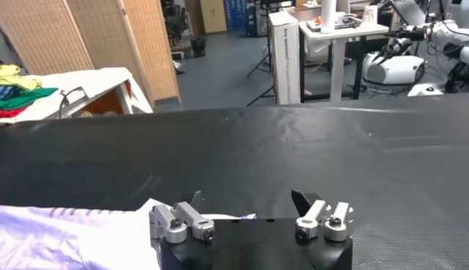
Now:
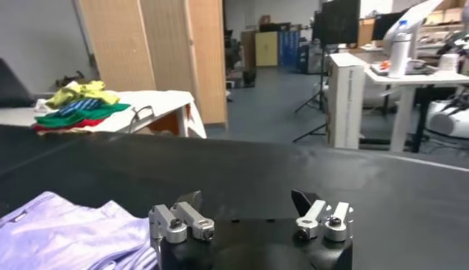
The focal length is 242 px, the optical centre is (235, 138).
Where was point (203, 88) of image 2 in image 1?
[147, 62]
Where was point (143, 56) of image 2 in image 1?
[72, 32]
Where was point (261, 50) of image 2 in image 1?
[208, 16]
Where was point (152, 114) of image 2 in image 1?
[85, 96]
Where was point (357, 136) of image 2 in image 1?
[298, 92]
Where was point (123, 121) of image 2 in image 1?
[50, 107]
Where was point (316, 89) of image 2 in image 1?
[265, 52]
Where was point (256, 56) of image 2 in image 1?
[204, 23]
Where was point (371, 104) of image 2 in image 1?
[317, 61]
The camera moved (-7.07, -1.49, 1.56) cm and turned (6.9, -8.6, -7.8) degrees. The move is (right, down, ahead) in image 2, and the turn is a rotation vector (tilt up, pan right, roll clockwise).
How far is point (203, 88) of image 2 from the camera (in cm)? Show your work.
Match in image 1: (147, 62)
Lens distortion: small
Corrected for the turn = (147, 62) rotated by (-6.9, 8.6, 7.8) degrees = (197, 87)
Shift in x = 197 − 203 = -6 px, too small to triangulate
Estimated depth ≈ 264.8 cm
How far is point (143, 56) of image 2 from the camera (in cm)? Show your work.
Match in image 1: (72, 32)
Lens distortion: small
Corrected for the turn = (72, 32) rotated by (-6.9, 8.6, 7.8) degrees = (138, 56)
Shift in x = 138 − 143 = -5 px, too small to triangulate
Estimated depth ≈ 230.7 cm
